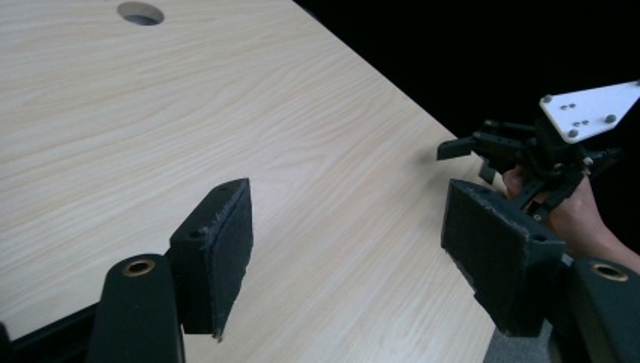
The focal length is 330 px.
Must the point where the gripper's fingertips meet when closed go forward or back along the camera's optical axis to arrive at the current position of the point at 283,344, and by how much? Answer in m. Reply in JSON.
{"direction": "forward", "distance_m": 0.120}

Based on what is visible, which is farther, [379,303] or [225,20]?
[225,20]

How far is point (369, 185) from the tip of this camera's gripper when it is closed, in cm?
24.9

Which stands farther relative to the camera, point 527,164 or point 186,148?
point 527,164

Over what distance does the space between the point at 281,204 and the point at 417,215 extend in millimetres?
153

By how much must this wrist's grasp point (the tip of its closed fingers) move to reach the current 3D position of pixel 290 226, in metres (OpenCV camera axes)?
(-0.036, 0.032, 0.180)

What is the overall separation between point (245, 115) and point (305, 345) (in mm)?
233

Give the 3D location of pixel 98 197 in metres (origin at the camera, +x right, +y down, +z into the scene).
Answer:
(-0.167, 0.012, 0.246)

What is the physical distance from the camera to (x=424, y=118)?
1.563ft

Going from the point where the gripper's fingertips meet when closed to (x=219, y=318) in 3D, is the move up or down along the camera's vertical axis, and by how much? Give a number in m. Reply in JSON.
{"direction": "down", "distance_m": 0.023}

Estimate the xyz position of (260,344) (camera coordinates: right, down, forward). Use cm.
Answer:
(-4.2, 11.4, 22.9)

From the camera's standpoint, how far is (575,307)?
5.9 centimetres

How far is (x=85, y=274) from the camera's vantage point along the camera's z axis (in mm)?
214

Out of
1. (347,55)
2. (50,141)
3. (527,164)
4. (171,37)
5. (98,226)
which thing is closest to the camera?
(98,226)

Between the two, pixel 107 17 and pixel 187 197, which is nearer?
pixel 187 197

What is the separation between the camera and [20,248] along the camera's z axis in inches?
8.27

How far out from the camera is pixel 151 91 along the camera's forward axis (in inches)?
12.77

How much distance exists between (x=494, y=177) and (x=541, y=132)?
0.427 feet

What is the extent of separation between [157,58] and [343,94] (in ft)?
0.74

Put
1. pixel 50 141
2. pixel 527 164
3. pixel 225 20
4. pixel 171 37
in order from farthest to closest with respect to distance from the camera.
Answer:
pixel 225 20, pixel 171 37, pixel 527 164, pixel 50 141

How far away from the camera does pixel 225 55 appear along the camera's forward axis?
1.316ft

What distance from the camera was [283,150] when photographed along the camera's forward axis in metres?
0.34

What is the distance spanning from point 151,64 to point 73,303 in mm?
248

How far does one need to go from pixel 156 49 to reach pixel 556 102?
41.2 cm

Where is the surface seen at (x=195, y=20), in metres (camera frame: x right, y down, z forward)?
(-0.161, -0.208, 0.420)

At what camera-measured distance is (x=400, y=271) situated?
1.006 ft

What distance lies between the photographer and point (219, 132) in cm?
32.7
